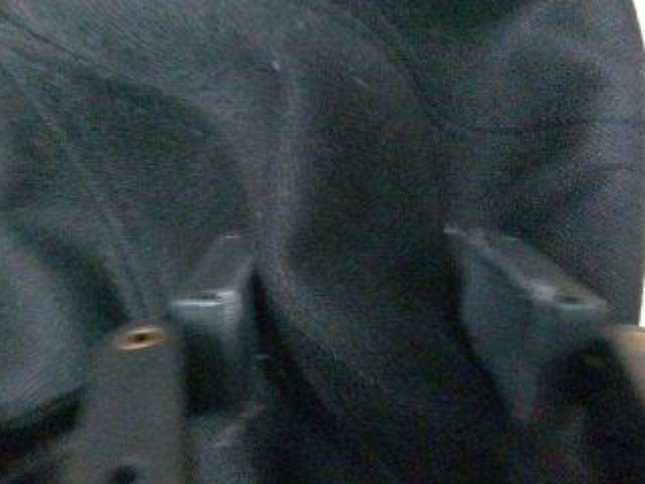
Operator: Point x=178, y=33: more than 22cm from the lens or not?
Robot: no
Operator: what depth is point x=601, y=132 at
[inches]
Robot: Maybe 4.7in.
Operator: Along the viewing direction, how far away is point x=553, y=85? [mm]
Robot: I'd estimate 129mm.
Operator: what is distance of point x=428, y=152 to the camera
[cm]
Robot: Approximately 13.9cm.
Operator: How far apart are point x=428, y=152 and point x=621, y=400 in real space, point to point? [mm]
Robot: ~92mm
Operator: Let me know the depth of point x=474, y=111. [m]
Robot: Close to 0.140m.
